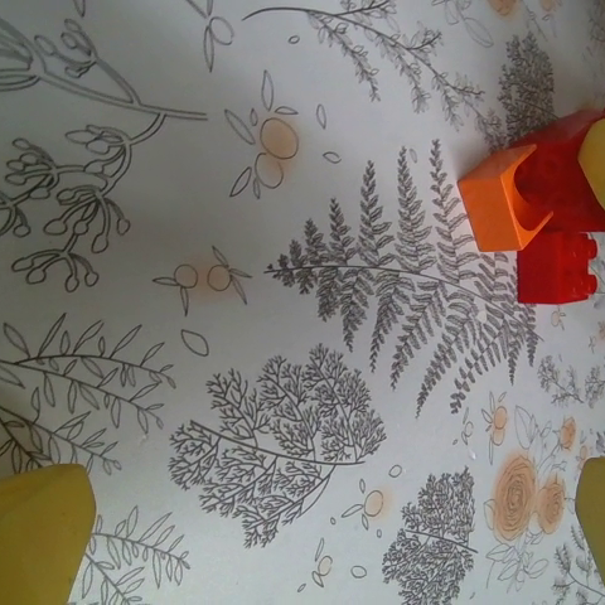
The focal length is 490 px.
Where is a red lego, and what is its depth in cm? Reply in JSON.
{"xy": [555, 276], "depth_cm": 21.4}
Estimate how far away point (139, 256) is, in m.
0.114
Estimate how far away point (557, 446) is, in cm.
25.7
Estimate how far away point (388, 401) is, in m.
0.170
